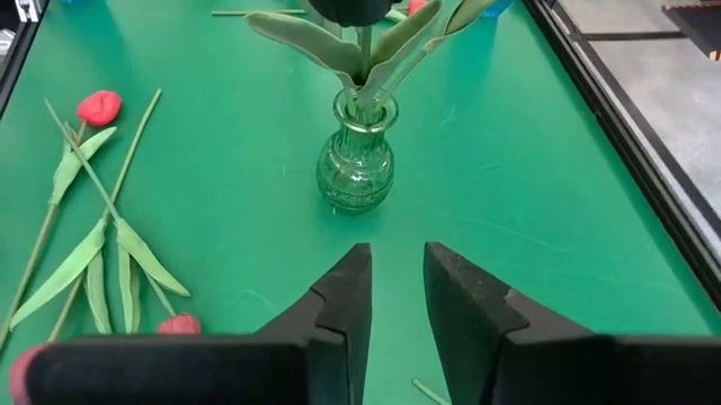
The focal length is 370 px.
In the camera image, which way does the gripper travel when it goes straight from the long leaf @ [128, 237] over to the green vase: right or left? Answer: Right.
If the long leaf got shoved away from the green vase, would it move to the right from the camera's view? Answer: No.
